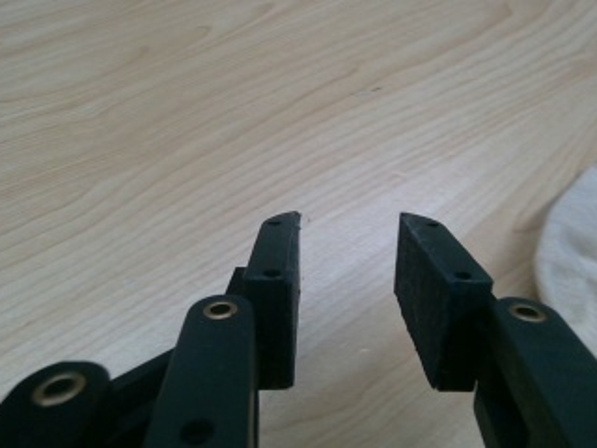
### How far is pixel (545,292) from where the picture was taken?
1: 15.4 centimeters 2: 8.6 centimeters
1: 15.4 centimeters

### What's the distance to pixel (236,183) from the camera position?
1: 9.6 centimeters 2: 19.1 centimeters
2: 19.1 centimeters

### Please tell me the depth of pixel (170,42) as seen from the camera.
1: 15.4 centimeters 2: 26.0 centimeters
2: 26.0 centimeters

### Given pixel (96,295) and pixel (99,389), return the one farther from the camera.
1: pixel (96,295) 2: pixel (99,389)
1: pixel (96,295)

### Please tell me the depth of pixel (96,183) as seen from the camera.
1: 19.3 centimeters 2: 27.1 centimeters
1: 19.3 centimeters

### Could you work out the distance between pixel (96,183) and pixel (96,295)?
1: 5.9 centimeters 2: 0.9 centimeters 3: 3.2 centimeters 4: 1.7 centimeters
1: 5.9 centimeters

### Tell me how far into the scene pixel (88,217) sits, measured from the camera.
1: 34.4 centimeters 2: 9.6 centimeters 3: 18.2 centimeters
3: 18.2 centimeters

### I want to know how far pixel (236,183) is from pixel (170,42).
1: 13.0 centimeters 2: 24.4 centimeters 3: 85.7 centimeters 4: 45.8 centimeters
1: 13.0 centimeters

